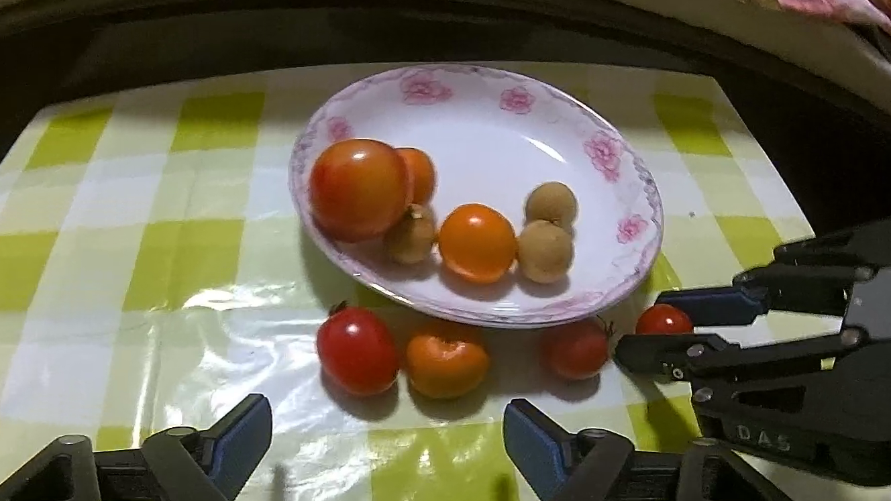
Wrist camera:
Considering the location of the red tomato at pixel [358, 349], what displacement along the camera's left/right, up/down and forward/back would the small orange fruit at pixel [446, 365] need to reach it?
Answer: 3.3 centimetres left, 0.6 centimetres up, 0.1 centimetres back
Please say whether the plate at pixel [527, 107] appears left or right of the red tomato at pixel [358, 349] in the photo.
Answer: Right
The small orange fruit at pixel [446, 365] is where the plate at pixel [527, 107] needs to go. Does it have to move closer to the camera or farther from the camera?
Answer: Closer
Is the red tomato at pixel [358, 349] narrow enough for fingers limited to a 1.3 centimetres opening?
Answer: No
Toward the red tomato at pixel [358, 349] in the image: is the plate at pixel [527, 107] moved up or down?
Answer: Down
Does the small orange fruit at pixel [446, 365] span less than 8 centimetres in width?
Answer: Yes
